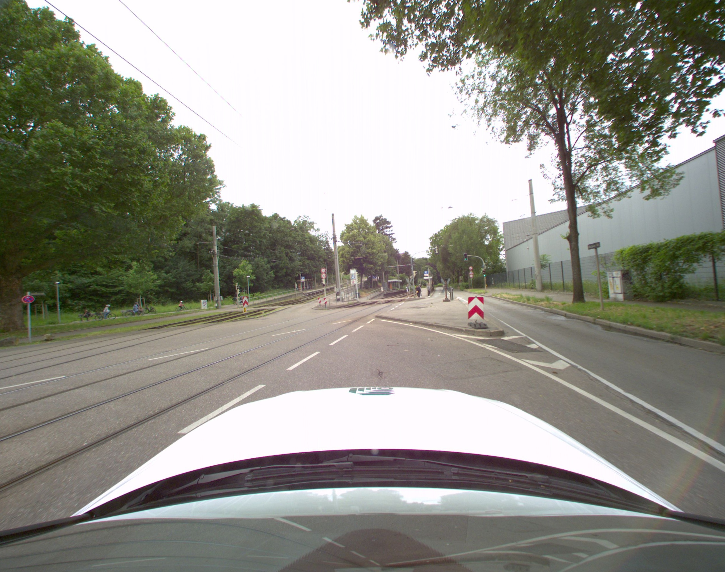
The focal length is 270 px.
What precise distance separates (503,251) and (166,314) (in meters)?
64.5

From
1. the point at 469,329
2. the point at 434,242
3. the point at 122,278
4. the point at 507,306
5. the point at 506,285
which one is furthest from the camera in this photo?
the point at 434,242

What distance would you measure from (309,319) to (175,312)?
22.1 m

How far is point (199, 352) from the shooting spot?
322 inches

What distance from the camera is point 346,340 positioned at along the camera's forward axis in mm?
8065

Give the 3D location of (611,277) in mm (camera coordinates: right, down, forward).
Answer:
(13584, -369, 15101)

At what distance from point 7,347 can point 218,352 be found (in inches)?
598

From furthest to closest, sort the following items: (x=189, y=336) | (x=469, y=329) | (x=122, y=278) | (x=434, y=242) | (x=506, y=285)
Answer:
1. (x=434, y=242)
2. (x=506, y=285)
3. (x=122, y=278)
4. (x=189, y=336)
5. (x=469, y=329)

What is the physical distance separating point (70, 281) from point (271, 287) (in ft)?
92.5

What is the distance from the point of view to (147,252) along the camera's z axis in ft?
86.4

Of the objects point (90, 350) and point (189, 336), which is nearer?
point (90, 350)

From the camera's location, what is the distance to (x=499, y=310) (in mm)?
15068

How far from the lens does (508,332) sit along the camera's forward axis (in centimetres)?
844

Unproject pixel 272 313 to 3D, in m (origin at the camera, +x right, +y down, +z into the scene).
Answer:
(-8.24, 2.50, 23.43)

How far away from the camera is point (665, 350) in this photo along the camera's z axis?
579 centimetres

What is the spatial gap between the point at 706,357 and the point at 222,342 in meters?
12.5

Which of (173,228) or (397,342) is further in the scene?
(173,228)

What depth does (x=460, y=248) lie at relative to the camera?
172ft

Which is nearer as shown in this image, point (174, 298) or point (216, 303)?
point (216, 303)

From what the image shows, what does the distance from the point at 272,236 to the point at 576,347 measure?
59.4 meters

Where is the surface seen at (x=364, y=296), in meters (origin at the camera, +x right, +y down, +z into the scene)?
(-0.47, 2.06, 45.94)

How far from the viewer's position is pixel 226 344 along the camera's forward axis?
9469 mm

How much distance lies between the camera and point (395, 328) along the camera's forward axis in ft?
32.8
